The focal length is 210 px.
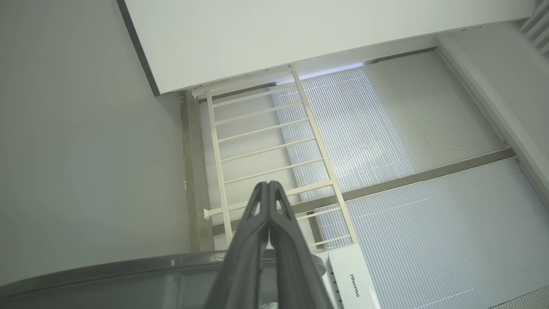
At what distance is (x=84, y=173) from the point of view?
0.680 m

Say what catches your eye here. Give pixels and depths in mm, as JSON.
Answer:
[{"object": "white railing", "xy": [265, 150], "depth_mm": 1468}]

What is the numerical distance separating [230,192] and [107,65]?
94.6 cm

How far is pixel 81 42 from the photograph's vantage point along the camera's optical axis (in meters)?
0.816

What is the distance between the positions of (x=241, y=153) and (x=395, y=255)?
3.768 feet

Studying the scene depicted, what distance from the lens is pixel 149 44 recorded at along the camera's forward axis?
123.3 centimetres

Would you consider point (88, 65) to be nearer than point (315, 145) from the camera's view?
Yes

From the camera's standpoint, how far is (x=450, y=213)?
125.2cm

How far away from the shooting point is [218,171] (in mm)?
1413

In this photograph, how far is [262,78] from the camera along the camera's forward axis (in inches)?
64.51

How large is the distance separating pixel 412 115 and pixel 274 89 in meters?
1.060

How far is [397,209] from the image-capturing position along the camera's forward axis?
1305 millimetres

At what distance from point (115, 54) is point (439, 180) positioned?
80.29 inches

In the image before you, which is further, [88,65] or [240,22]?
[240,22]

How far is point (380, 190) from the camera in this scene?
134.9 centimetres

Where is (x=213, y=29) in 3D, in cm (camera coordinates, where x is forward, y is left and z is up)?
(122.1, 35.5, 72.0)

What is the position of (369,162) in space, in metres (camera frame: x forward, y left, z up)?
(1.439, -0.672, -0.080)
